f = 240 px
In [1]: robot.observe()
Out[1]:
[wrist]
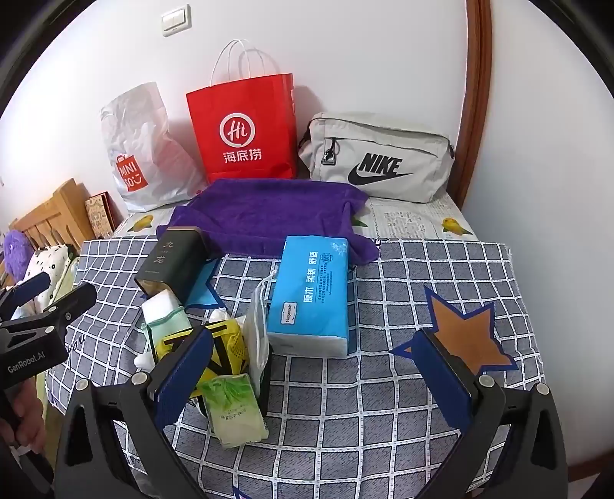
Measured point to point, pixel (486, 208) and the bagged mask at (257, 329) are 675 millimeters apart.
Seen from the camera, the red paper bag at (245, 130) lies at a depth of 450 millimeters.
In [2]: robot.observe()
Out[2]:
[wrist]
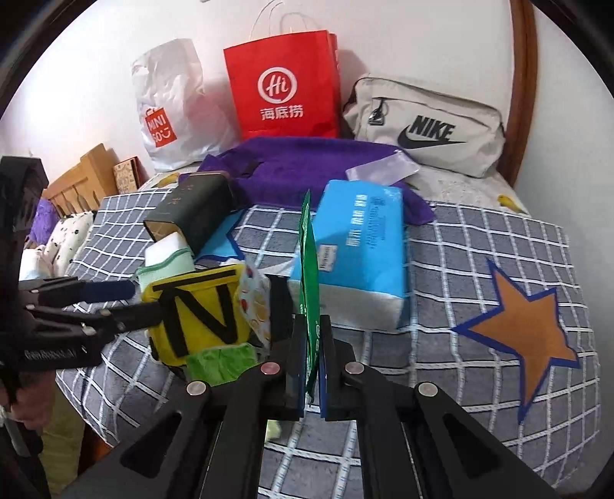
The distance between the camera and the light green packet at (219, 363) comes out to 150 millimeters.
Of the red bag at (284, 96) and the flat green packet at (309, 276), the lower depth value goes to the flat green packet.
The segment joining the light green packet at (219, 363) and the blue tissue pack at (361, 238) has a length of 148 millimeters.
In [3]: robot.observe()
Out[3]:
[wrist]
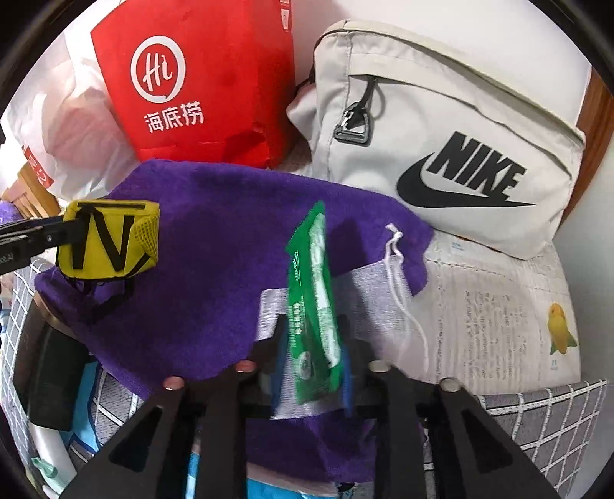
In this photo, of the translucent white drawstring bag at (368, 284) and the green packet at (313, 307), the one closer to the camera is the green packet.
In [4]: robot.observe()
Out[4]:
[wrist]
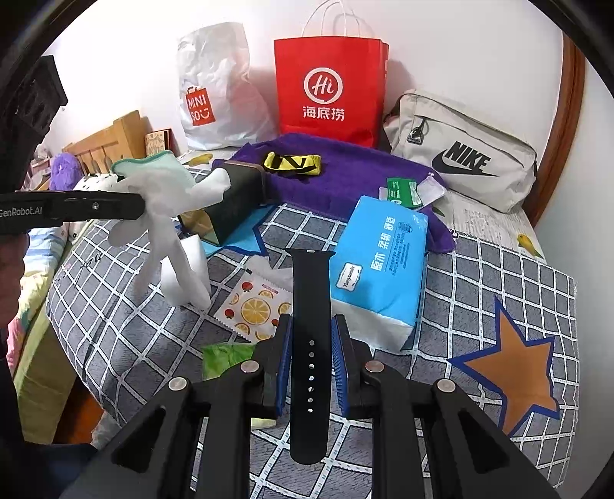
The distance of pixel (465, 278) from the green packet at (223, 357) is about 286 millimeters.
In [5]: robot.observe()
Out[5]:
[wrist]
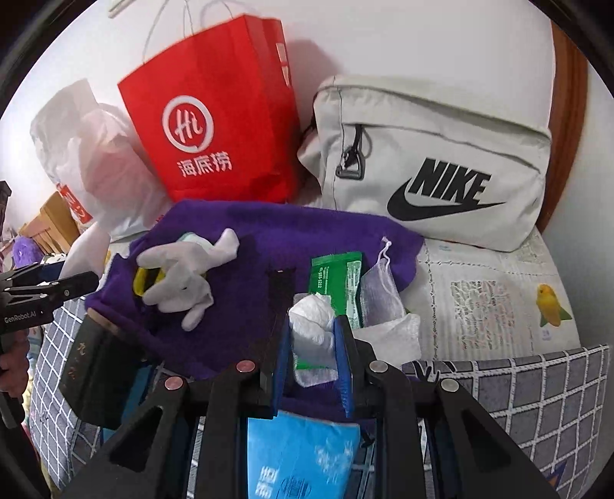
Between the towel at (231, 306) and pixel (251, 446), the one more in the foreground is pixel (251, 446).
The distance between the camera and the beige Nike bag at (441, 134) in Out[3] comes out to 145 millimeters.
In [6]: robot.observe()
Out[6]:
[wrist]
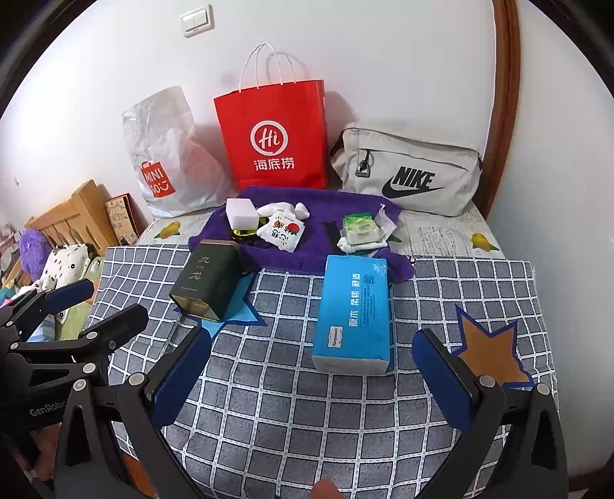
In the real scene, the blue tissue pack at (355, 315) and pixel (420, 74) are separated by 588 millimeters, point to point.
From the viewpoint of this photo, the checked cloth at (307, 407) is 249 millimeters away.
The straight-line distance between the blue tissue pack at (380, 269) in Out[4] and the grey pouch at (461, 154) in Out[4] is 350 millimeters.
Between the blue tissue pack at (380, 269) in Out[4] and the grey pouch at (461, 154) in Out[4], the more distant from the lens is the grey pouch.
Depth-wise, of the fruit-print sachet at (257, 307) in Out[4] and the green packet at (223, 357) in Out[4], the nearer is the green packet.
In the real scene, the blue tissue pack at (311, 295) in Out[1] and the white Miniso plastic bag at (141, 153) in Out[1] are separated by 489 millimeters, point to point.
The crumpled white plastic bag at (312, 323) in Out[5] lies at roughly 121 millimeters from the camera.
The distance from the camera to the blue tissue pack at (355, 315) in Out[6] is 270 millimeters.
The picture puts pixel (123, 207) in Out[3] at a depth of 156 millimeters.
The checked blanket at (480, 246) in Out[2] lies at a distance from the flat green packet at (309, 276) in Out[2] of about 251 millimeters.
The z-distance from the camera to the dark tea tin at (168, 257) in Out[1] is 309 millimeters.
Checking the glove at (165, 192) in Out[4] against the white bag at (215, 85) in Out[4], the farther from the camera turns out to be the white bag.
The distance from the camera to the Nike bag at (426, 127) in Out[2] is 362 millimeters.
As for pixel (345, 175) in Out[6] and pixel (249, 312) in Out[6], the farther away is pixel (345, 175) in Out[6].
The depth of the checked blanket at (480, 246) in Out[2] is 250 millimeters.
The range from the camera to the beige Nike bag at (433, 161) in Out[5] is 205 millimeters.
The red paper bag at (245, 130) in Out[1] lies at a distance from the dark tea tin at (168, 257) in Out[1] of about 324 millimeters.
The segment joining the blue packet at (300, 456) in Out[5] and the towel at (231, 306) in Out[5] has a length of 169 millimeters.
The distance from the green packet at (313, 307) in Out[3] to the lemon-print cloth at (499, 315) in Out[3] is 176 millimeters.
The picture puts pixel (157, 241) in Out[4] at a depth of 139 millimeters.
